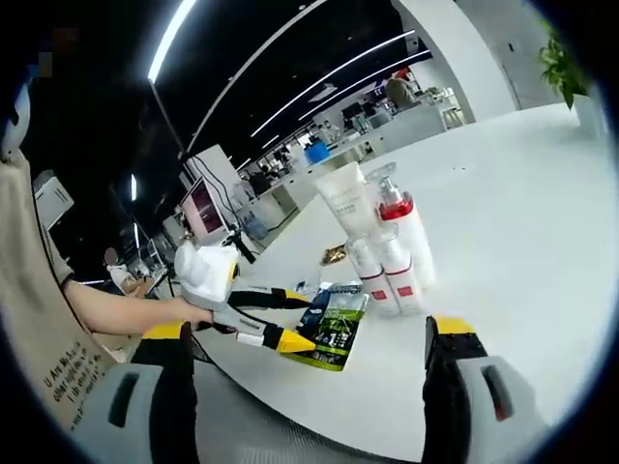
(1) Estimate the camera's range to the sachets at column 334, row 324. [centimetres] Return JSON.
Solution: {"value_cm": 27.5}
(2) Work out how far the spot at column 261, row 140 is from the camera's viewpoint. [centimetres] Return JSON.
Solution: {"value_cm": 505.7}
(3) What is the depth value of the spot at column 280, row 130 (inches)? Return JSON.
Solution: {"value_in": 198.6}
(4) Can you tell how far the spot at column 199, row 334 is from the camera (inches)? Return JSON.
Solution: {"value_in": 18.2}
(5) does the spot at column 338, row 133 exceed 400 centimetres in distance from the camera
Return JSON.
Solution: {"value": true}
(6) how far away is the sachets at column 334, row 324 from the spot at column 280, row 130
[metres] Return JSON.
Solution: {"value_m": 5.621}
